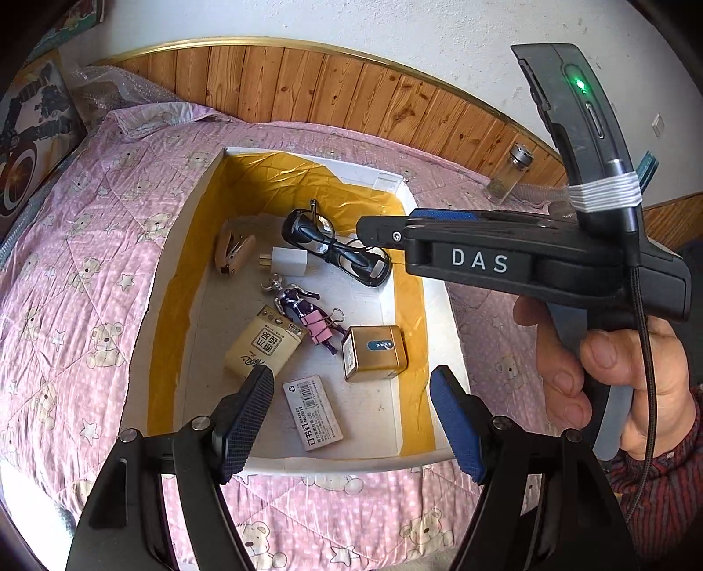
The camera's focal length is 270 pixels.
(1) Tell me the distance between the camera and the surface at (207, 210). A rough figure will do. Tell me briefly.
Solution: Estimated at 25 cm.
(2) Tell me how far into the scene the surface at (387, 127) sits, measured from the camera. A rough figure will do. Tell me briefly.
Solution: Looks like 59 cm.
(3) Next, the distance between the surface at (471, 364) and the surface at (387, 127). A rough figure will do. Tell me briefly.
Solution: About 59 cm, straight-line.
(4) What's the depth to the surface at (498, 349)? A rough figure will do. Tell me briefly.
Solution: Estimated at 36 cm.
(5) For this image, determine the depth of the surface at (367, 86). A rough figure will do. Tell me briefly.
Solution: Approximately 49 cm.
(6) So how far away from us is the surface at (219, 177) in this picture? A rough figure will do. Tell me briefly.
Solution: I'd say 26 cm.
